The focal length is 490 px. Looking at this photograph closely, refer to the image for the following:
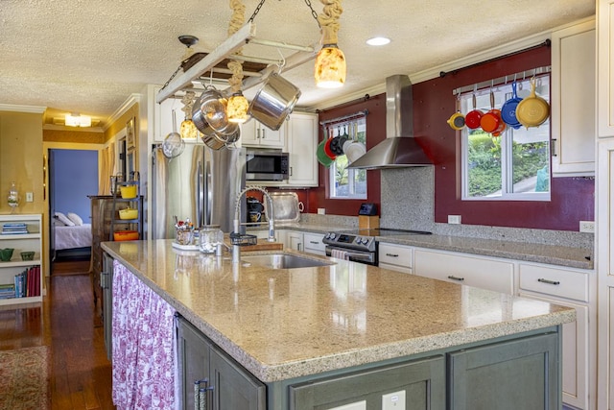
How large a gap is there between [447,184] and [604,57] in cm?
181

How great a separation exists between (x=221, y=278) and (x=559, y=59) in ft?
8.21

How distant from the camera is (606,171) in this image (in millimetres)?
2521

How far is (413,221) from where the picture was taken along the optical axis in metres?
4.56

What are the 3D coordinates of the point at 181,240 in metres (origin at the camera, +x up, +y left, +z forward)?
(-0.23, 0.82, 3.21)

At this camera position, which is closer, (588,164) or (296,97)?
(296,97)

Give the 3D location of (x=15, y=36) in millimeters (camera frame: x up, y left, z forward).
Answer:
(1151, 1996, 3342)

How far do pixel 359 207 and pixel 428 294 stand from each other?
11.9 feet

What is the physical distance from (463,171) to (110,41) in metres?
2.93

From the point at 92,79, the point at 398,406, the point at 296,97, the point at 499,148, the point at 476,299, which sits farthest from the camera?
the point at 92,79

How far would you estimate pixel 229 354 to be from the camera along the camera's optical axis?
1271mm

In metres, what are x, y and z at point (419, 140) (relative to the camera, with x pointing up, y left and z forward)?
(0.59, -1.04, 4.48)

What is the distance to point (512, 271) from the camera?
293 centimetres

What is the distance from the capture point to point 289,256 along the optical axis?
299 centimetres

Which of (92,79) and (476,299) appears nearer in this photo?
(476,299)

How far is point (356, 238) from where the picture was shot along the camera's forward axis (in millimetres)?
4207

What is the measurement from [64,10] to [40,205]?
3.99 meters

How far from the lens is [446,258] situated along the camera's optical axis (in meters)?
3.40

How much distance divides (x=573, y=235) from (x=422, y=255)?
995 millimetres

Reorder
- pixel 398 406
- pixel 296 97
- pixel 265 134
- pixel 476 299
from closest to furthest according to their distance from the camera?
pixel 398 406 → pixel 476 299 → pixel 296 97 → pixel 265 134

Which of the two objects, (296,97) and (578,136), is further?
(578,136)

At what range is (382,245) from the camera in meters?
4.00

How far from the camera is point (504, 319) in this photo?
1.39 meters
